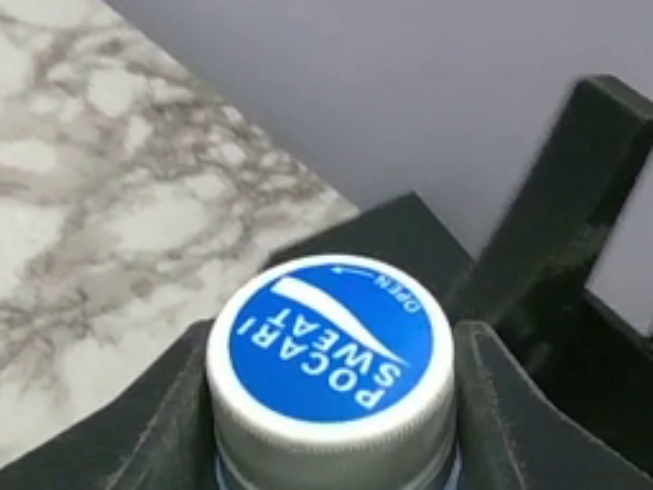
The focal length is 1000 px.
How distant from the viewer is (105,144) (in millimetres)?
717

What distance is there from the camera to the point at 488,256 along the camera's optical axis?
0.714 feet

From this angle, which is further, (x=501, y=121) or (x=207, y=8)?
(x=207, y=8)

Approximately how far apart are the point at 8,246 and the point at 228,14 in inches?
11.27

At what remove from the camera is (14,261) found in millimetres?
623

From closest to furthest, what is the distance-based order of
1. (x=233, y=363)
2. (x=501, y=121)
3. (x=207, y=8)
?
1. (x=233, y=363)
2. (x=501, y=121)
3. (x=207, y=8)

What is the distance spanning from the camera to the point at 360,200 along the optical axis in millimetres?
835

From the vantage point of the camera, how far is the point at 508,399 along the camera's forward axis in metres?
0.110

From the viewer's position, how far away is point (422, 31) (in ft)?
2.402

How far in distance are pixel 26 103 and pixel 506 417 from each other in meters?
0.658

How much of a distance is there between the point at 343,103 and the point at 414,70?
7.3 cm

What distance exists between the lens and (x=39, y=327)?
0.603m

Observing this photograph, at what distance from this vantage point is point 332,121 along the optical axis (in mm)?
812

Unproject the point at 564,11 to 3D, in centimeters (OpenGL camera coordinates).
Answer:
(16.3, 16.0, -67.0)

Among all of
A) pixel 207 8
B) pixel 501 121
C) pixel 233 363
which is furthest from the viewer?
pixel 207 8

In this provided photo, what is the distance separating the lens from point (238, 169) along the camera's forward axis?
2.489 feet

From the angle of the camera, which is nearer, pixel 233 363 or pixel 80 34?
pixel 233 363

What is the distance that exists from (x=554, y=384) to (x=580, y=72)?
0.493m

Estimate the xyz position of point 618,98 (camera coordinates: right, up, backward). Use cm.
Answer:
(6.1, 3.1, -20.4)

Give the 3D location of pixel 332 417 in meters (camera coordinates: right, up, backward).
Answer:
(0.001, -0.019, -0.113)

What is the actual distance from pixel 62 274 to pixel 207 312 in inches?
3.75

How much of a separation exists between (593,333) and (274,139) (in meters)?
0.599
